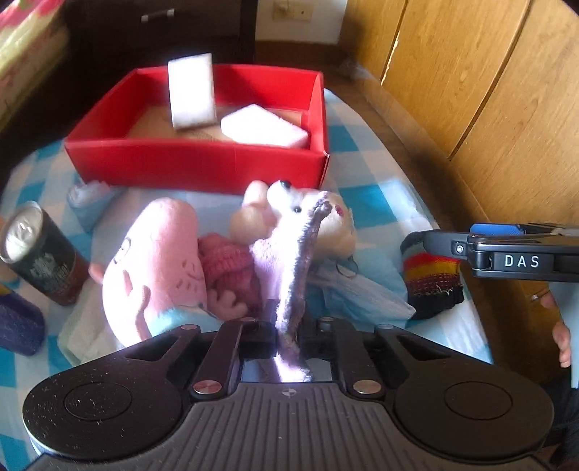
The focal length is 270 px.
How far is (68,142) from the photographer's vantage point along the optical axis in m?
0.203

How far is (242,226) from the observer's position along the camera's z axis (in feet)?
0.693

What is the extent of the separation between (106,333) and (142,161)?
0.165 m

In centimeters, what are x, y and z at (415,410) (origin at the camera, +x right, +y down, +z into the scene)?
(2.9, 3.8, 4.8)

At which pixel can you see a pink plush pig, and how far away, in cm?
[156, 261], 14.6 cm

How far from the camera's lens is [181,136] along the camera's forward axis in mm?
316

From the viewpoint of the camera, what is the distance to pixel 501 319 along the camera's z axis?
0.498 meters

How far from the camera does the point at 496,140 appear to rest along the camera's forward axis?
0.443m

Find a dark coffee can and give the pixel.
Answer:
(43, 253)

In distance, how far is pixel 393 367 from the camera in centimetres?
7.2

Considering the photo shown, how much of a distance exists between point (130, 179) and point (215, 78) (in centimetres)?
18.9

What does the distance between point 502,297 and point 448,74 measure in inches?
22.79

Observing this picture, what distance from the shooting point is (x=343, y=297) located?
20.0cm

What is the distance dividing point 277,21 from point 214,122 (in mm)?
951

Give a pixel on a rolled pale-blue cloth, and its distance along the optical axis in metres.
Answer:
(90, 202), 0.218 metres

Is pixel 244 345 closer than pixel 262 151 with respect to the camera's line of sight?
Yes

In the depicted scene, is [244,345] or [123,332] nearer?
[244,345]

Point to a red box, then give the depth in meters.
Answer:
(203, 159), 0.231 meters

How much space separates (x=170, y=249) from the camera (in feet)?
0.507

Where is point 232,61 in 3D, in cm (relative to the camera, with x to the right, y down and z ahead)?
(-16.9, -54.6, 65.9)

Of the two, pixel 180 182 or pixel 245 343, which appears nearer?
pixel 245 343
